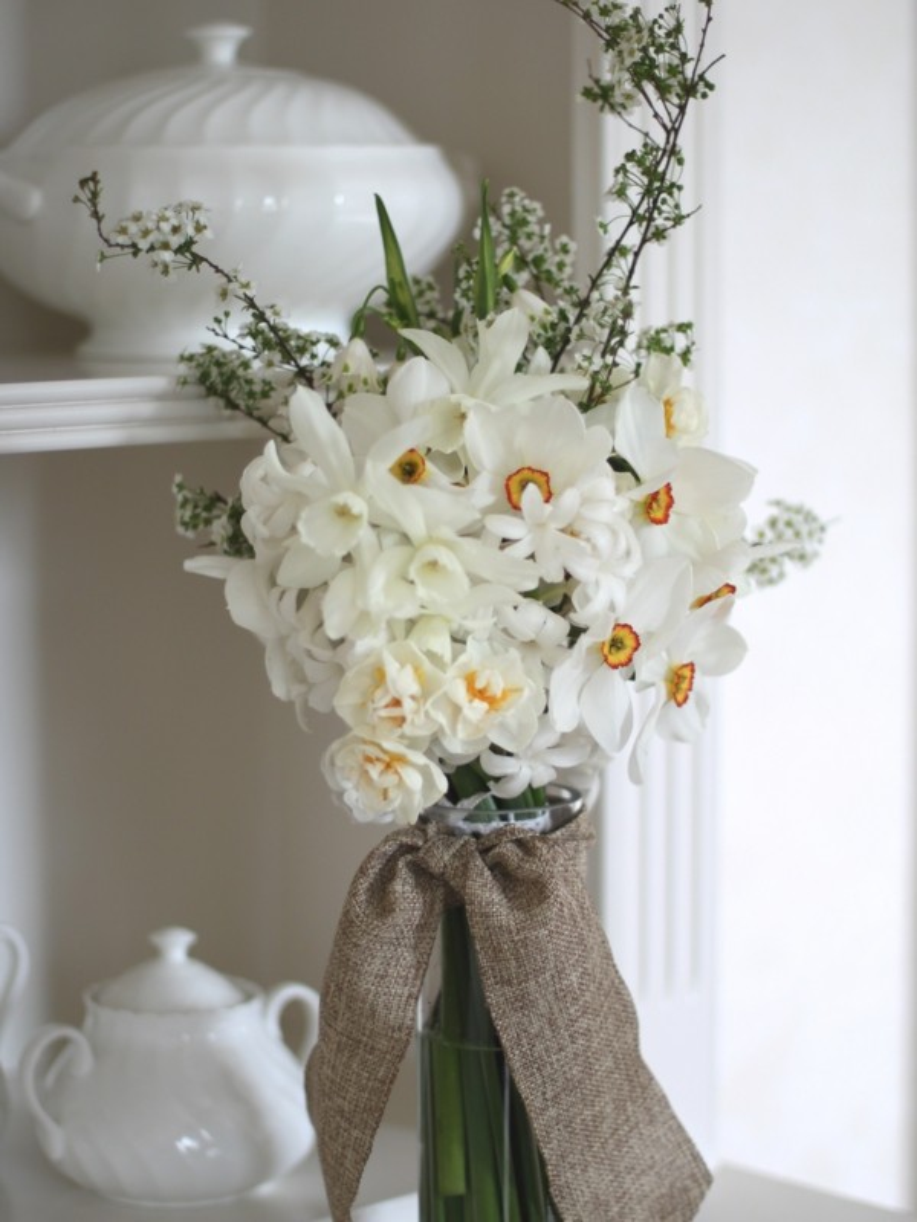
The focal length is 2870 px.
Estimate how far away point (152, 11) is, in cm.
151.2
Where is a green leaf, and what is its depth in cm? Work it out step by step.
Pixel: (485, 265)
Edges: (485, 179), (485, 316)
Apparent span = 316 - 179 = 137 px
Real span ≈ 5.8 cm
Depth = focal length · real span / apparent span = 2870 · 5.8 / 137 = 121.5 cm
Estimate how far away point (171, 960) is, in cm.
141.3
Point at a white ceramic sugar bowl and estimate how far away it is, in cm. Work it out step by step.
Pixel: (173, 1082)
Edges: (29, 1109), (304, 1057)
Apparent span = √((304 - 29)² + (1109 - 1057)²) = 280 px
Real span ≈ 13.6 cm
Depth = focal length · real span / apparent span = 2870 · 13.6 / 280 = 139.4 cm
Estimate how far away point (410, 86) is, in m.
1.471
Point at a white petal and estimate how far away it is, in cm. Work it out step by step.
Pixel: (321, 437)
Edges: (295, 390), (349, 486)
Apparent span = √((349 - 295)² + (486 - 390)²) = 110 px
Real span ≈ 4.3 cm
Depth = focal length · real span / apparent span = 2870 · 4.3 / 110 = 112.2 cm
